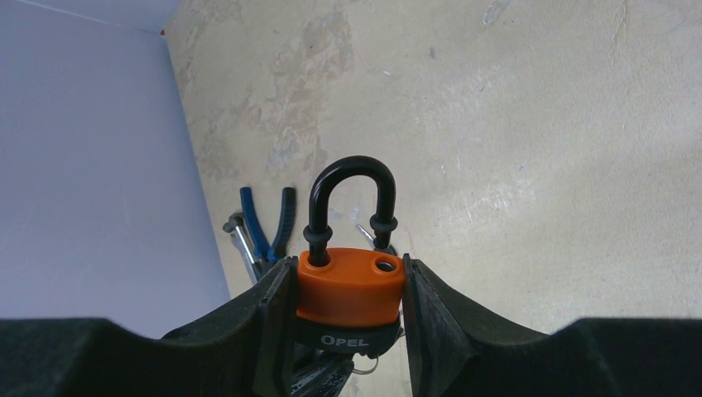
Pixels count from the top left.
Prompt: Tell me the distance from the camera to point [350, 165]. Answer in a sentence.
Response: Point [350, 165] appears at a camera distance of 4.7 inches.

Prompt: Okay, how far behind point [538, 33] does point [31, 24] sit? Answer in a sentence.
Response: The depth of point [31, 24] minus the depth of point [538, 33] comes out to 10.6 inches.

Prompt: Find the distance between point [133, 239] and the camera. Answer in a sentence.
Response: Point [133, 239] sits 22.5 inches from the camera.

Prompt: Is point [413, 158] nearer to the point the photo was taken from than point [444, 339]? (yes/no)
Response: No.

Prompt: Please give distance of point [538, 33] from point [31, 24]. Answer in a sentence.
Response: The Euclidean distance from point [538, 33] to point [31, 24] measures 28.4 inches.

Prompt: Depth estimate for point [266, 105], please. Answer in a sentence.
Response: Relative to the camera, point [266, 105] sits at a depth of 20.1 inches.

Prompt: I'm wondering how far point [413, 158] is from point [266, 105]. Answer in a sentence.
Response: Between point [266, 105] and point [413, 158], the distance is 9.9 inches.

